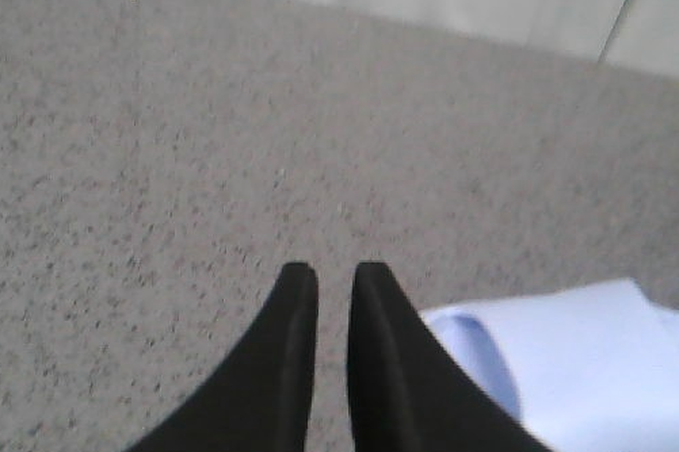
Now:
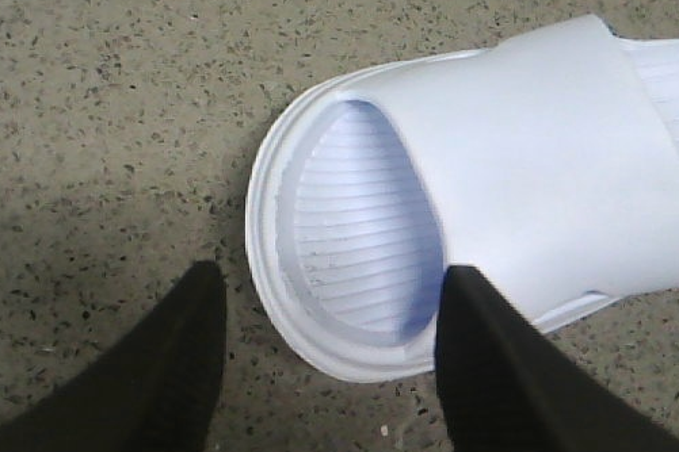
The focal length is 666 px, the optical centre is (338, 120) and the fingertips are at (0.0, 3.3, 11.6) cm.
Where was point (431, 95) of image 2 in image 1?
[514, 314]
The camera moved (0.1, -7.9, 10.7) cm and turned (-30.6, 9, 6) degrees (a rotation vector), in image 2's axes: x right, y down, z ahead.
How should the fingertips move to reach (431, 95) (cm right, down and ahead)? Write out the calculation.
In image 1: (514, 314)
Lens distortion: small
Without the rotation = (514, 314) rotated by (30.6, -9, -6) degrees = (403, -65)
Parallax in y = -65 - 95 = -160 px
Pixels from centre = -65 - 120 = -185 px
Depth = (focal length * move down - pixels from centre * move ahead) / parallax = (666 * (-7.9) - (-185) * 10.7) / (-160) = (-5261.4 - (-1979.5)) / (-160) = -3281.9 / (-160) = 20.5 cm
Right of the camera = (x - centre x) * depth / focal length = (431 - 338) * 20.5 / 666 = 2.9 cm
Down from the camera = (y - centre y) * depth / focal length = (95 - 120) * 20.5 / 666 = -0.8 cm
Offset = (right, down, depth) - fingertips = (2.9, -0.8, 20.5) - (0.0, 3.3, 11.6) = (2.9, -4.1, 8.9) cm
Between the fingers? no
